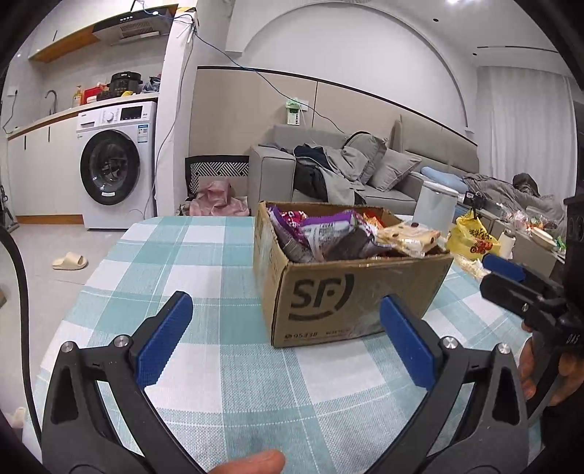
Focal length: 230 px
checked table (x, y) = [190, 263]
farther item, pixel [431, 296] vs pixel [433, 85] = pixel [433, 85]
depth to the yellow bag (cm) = 75.9
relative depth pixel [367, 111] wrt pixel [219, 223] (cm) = 184.4
